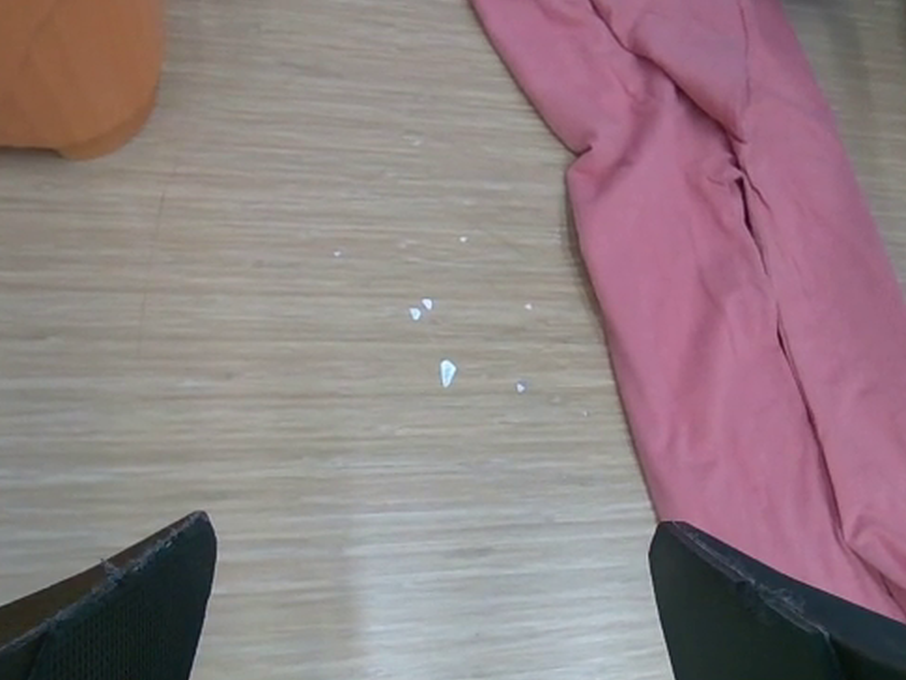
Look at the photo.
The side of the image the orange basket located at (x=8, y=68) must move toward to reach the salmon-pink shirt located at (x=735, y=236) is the right.
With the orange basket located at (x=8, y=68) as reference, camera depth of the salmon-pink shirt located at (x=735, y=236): farther.
